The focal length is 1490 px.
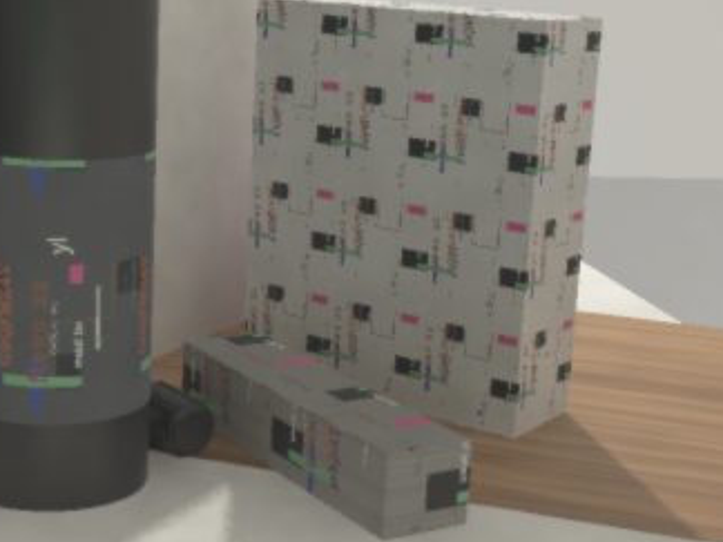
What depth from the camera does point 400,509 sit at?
63.8 centimetres

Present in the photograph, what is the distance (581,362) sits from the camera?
0.93 m

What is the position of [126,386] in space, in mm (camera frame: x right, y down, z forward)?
(-104, 51, 656)

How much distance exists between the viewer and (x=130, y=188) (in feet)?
2.09

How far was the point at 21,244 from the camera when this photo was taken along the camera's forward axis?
24.49 inches

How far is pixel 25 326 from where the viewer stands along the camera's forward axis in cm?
63.0

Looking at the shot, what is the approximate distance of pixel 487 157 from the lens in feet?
2.49

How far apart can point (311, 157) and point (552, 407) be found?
189 millimetres

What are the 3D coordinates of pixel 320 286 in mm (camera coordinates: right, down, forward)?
(-23, 9, 831)

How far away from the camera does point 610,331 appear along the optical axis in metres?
1.01

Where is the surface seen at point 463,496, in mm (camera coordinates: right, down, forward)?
(45, 99, 657)

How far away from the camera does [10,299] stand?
2.061 ft

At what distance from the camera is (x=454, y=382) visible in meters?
0.79
